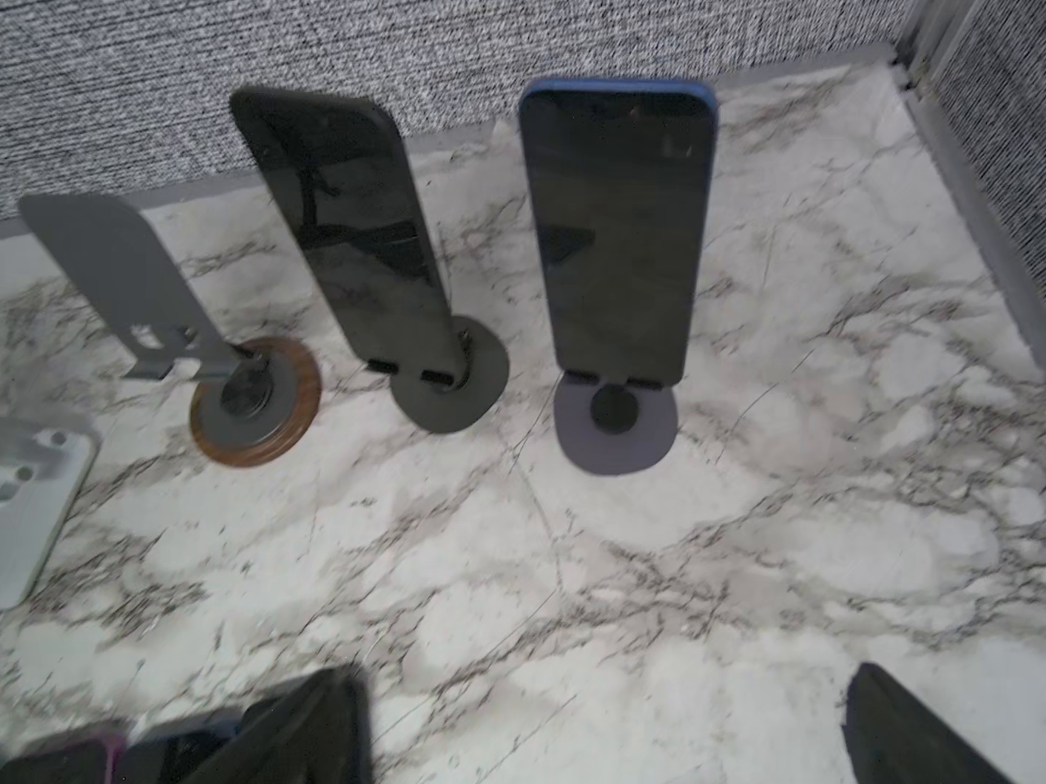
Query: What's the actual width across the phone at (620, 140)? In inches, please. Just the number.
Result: 2.7
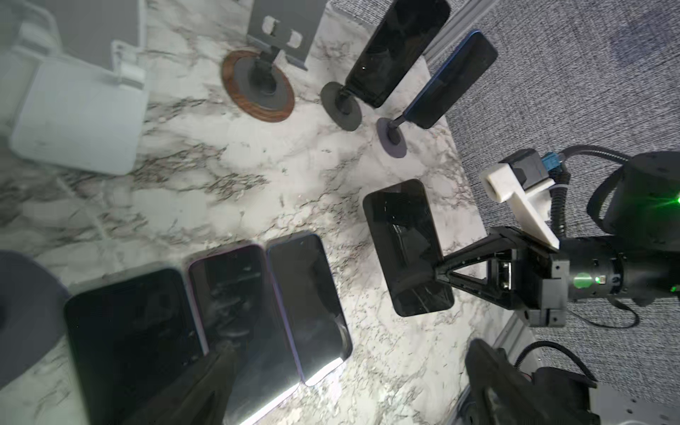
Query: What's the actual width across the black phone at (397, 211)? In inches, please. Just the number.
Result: 2.8
